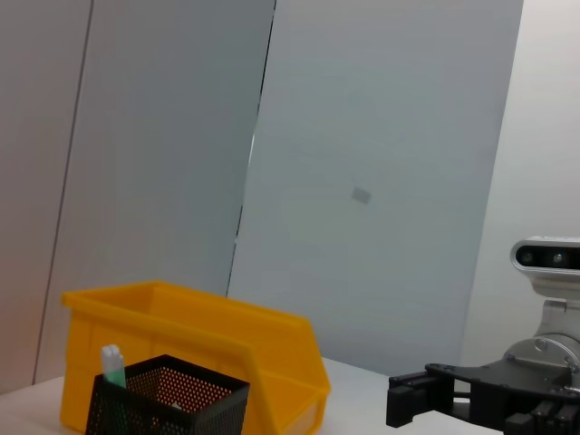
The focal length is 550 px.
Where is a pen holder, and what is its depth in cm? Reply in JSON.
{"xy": [172, 396], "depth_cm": 39.1}
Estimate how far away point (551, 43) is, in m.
1.841
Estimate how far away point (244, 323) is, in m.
0.560
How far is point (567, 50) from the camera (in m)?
1.842
